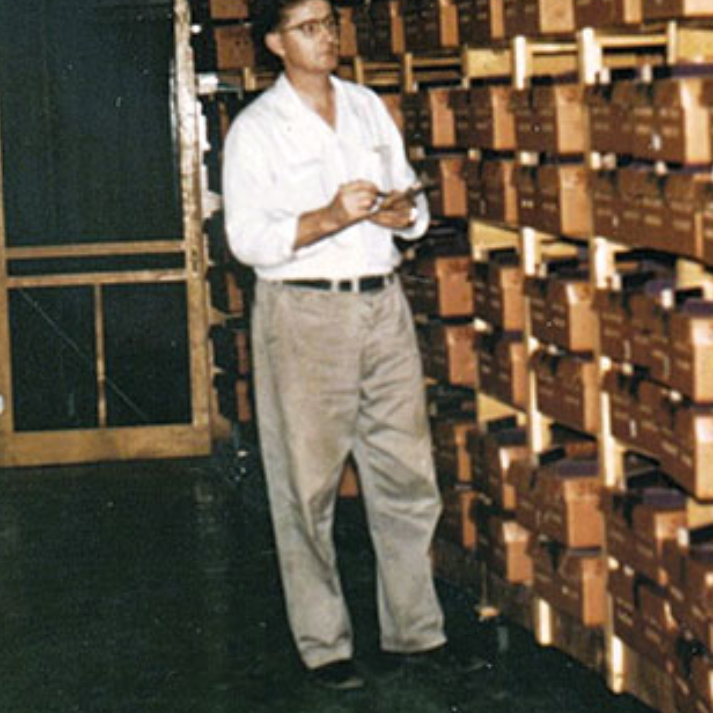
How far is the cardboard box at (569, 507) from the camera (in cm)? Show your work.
Opposite edges: (568, 455), (568, 548)
Real size ≈ 22.0 cm
Size in the image = 548 - 455 = 93 px
Focal length ≈ 2060 px
Distance = focal length · real size / size in the image = 2060 · 22.0 / 93 = 487.3 cm
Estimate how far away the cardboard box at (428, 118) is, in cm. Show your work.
Opposite edges: (428, 87), (428, 149)
Real size ≈ 16.6 cm
Size in the image = 149 - 87 = 62 px
Distance = focal length · real size / size in the image = 2060 · 16.6 / 62 = 551.5 cm
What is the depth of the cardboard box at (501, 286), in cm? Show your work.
Opposite edges: (498, 250), (498, 331)
Real size ≈ 20.9 cm
Size in the image = 331 - 250 = 81 px
Distance = focal length · real size / size in the image = 2060 · 20.9 / 81 = 531.5 cm
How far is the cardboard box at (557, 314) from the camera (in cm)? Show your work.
Opposite edges: (566, 264), (566, 352)
Real size ≈ 20.4 cm
Size in the image = 352 - 264 = 88 px
Distance = focal length · real size / size in the image = 2060 · 20.4 / 88 = 477.5 cm
